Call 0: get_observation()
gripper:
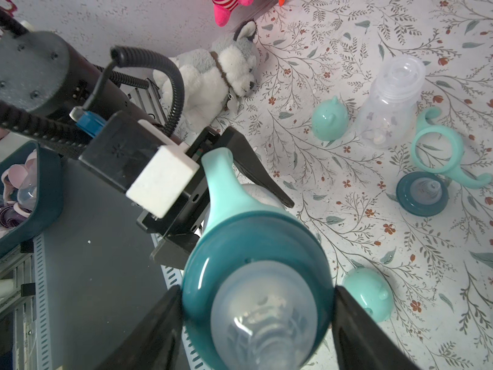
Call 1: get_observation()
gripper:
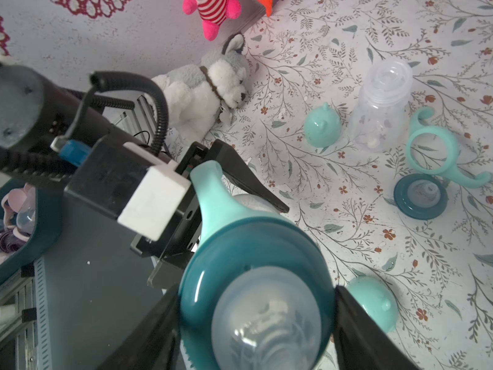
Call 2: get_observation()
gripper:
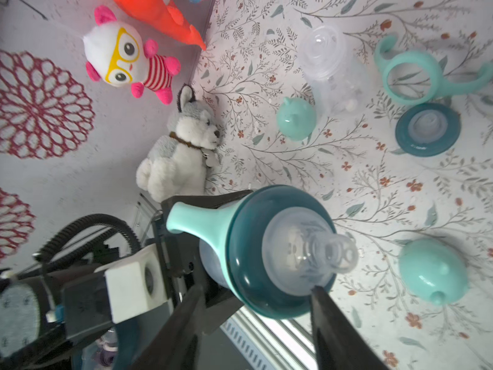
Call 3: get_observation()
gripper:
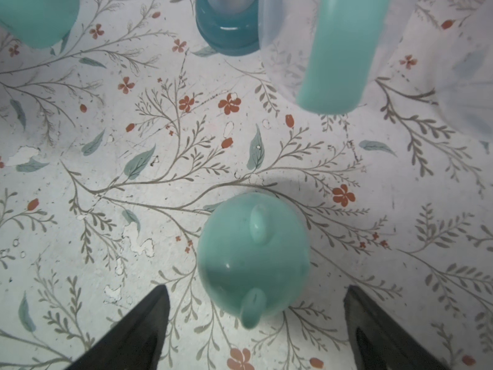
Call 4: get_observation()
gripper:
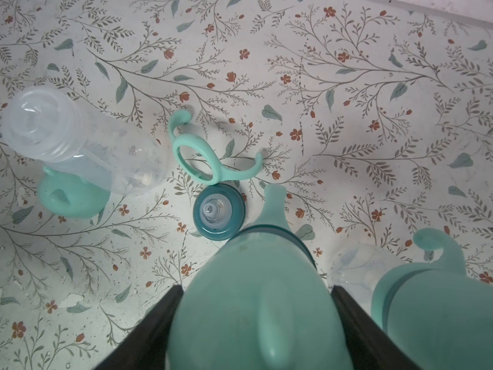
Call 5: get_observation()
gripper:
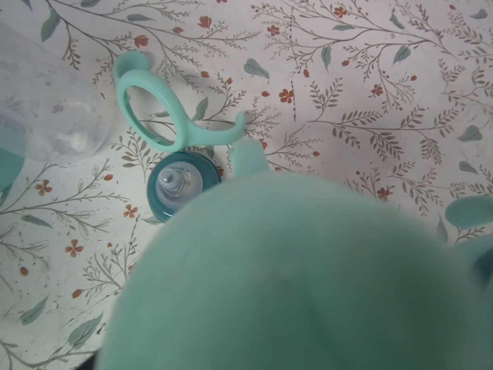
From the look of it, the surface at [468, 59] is 9.6 inches from the camera.
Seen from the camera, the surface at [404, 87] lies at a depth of 9.2 inches.
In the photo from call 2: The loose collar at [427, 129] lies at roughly 9.7 inches from the camera.
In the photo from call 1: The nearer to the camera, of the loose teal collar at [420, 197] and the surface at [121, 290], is the loose teal collar at [420, 197].
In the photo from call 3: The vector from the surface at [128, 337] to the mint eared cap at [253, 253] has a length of 2.0 inches.
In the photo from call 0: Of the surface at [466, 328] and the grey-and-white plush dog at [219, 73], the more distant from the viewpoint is the grey-and-white plush dog at [219, 73].
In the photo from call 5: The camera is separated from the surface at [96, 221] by 7.9 inches.
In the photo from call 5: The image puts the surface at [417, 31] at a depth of 9.8 inches.
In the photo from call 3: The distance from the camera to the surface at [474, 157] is 5.0 inches.
